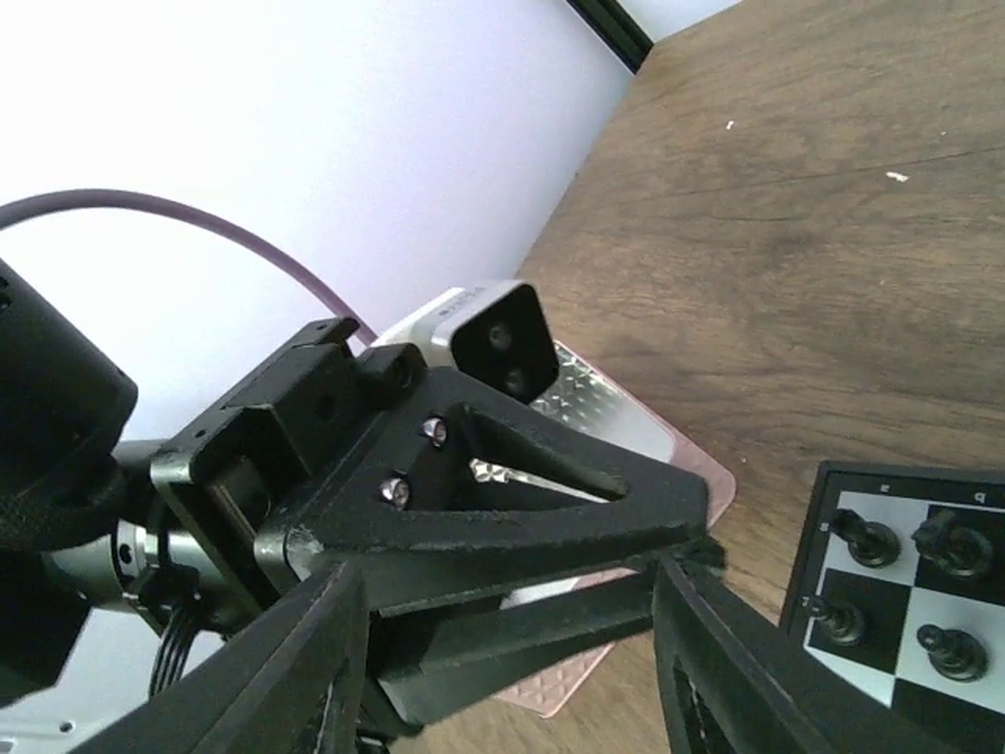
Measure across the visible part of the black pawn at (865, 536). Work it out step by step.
Real size ≈ 1.6 cm
Edges: (855, 560), (872, 521)
Size in the image = √((872 - 855)² + (560 - 521)²) = 43 px
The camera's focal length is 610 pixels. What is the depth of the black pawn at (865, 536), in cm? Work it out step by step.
Depth = focal length · real size / size in the image = 610 · 1.6 / 43 = 22.7 cm
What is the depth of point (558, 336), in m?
0.530
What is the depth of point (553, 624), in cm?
12.9
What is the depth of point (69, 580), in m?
0.187
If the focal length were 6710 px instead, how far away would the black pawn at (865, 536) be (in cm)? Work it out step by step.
Depth = focal length · real size / size in the image = 6710 · 1.6 / 43 = 249.7 cm
